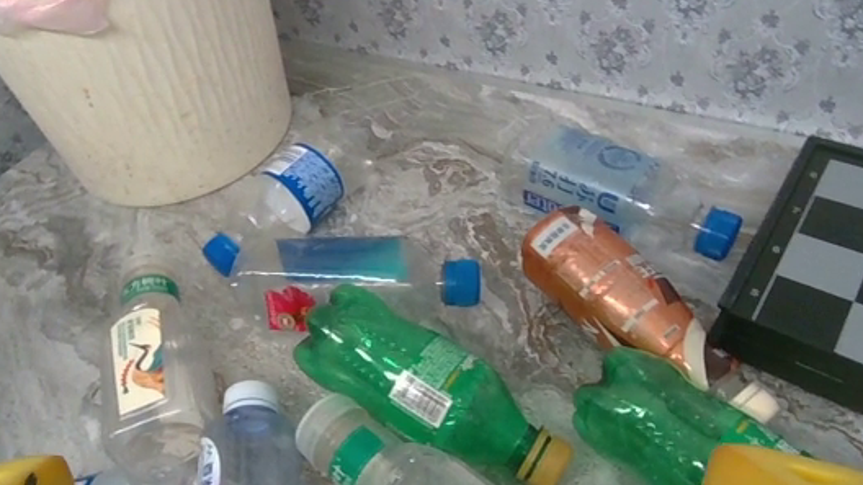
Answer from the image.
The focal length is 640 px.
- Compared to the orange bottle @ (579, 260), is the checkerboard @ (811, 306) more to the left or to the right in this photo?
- right
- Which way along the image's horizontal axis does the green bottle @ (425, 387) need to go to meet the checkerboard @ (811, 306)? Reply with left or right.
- right
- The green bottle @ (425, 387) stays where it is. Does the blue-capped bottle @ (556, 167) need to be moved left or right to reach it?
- left
